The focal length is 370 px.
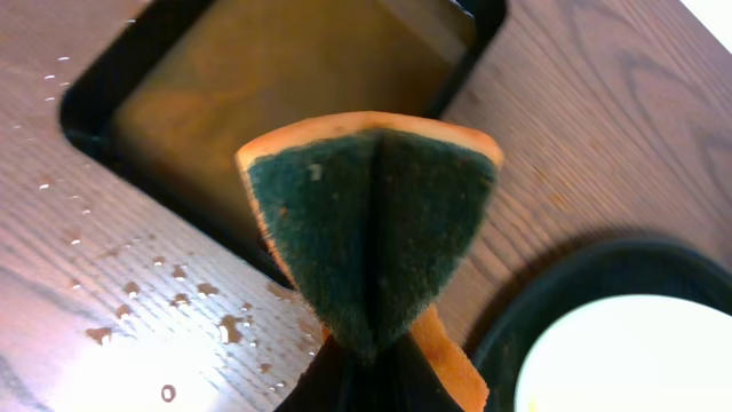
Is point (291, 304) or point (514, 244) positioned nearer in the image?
point (291, 304)

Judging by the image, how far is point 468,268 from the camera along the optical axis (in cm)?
29.9

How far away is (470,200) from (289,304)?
0.219 metres

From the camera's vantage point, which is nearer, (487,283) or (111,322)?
(111,322)

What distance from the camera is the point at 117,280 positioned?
242 mm

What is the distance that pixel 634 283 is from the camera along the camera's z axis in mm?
328

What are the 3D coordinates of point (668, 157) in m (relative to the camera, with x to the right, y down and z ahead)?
(0.287, -0.048, 0.352)

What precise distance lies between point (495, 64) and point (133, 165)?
0.292m

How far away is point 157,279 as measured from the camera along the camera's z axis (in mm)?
247

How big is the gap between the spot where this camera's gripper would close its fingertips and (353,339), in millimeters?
21

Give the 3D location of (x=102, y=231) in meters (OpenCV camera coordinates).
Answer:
(-0.175, 0.016, 0.242)

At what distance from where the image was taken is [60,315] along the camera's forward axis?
23.4 centimetres

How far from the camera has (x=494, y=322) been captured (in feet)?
0.978

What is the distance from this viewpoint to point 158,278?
248 mm

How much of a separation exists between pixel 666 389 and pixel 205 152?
43.4 centimetres

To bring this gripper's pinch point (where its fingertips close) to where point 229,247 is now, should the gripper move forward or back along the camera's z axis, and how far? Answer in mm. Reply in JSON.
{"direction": "forward", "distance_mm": 151}

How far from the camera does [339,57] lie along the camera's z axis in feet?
0.930

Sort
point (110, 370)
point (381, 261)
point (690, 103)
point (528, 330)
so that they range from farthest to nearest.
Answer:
point (690, 103), point (528, 330), point (110, 370), point (381, 261)

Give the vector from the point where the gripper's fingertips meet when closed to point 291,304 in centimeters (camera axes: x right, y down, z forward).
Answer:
(-5.5, 3.7, 17.1)

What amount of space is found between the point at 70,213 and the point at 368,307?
252mm

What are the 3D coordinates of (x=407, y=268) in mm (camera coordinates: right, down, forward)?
(8, 13, 76)

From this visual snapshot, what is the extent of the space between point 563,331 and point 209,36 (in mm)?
360

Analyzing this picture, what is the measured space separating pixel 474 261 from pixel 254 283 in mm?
170

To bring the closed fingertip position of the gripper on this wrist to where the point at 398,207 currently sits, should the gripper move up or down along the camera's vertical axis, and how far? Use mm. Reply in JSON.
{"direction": "up", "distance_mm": 34}

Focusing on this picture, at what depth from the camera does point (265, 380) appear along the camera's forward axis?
25.8 centimetres

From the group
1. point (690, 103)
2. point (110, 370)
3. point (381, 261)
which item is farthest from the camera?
point (690, 103)

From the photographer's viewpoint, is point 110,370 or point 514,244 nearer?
point 110,370
